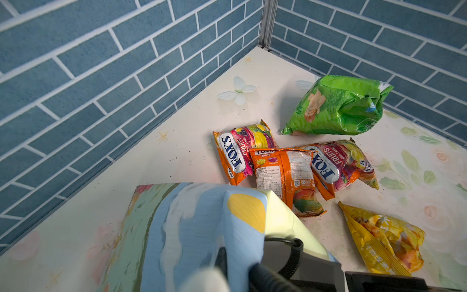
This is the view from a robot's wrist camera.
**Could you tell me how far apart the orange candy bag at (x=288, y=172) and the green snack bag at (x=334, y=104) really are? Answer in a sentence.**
The vector from the orange candy bag at (x=288, y=172) to the green snack bag at (x=334, y=104) has a length of 155 mm.

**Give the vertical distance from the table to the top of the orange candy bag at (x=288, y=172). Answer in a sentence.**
Measured up from the table, the highest point of the orange candy bag at (x=288, y=172) is at 68 mm.

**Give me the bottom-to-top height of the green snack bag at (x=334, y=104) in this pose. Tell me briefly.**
The green snack bag at (x=334, y=104) stands 152 mm high.

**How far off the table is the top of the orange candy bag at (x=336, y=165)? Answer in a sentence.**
Measured up from the table, the highest point of the orange candy bag at (x=336, y=165) is at 70 mm.

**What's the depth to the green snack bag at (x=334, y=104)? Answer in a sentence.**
The distance between the lens and the green snack bag at (x=334, y=104) is 320 mm.

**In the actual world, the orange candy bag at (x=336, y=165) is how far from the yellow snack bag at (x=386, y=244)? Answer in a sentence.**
From the orange candy bag at (x=336, y=165) to the yellow snack bag at (x=386, y=244) it is 142 mm.

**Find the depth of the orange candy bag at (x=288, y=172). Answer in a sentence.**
The orange candy bag at (x=288, y=172) appears at a camera distance of 318 mm.

